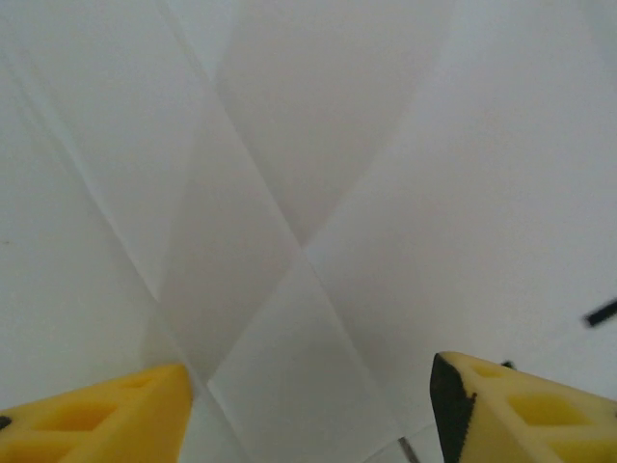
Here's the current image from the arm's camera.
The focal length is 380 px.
Question: Checking: how far is point (188, 398) from the crossing seen at (303, 248)?
Answer: 0.048 meters

Question: Any idea how far the paper box seen at (405, 145) is from point (223, 88)?
Answer: I'd say 0.052 meters.

Question: Work out how far the paper box seen at (405, 145) is from the camera's viewpoint.
Answer: Maybe 0.108 meters.

